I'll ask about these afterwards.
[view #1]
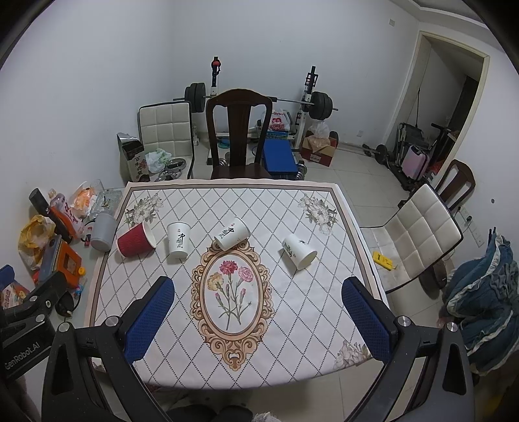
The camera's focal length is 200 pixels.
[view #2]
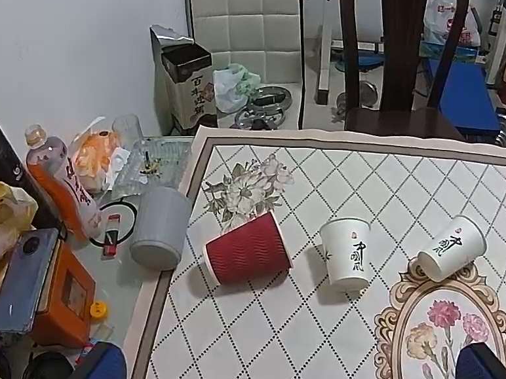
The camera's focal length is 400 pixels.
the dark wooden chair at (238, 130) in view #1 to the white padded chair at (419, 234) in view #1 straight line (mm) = 1270
